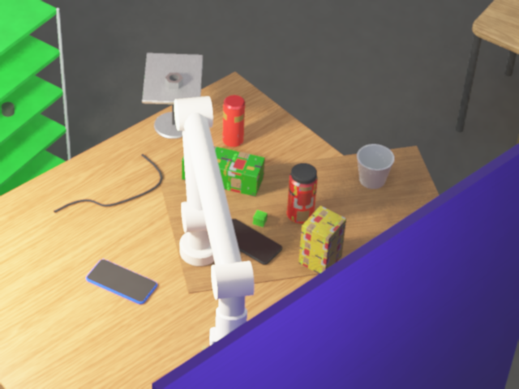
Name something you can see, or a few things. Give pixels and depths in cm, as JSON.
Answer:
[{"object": "cup", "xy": [374, 165], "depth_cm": 335.8}, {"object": "can", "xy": [233, 121], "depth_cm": 334.7}]

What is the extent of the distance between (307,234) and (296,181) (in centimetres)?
14.5

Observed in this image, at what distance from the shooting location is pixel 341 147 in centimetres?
471.8

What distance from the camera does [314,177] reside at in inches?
123.53

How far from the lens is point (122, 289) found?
3060mm

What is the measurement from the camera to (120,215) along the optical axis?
3.232 m

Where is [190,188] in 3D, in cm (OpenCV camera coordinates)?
(-15.2, -1.4, 302.7)

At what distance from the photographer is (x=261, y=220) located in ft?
10.510

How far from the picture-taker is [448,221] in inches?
101.29

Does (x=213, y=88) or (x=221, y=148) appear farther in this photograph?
(x=213, y=88)

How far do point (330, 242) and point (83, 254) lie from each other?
0.571m

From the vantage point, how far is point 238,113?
333.1 centimetres

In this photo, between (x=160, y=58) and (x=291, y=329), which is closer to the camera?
(x=291, y=329)

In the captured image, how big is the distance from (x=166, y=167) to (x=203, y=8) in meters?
1.988

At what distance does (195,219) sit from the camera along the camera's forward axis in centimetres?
303.5

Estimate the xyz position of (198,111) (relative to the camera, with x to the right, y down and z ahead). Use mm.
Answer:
(-133, -180, 2961)

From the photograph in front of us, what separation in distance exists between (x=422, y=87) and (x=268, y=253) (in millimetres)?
1969
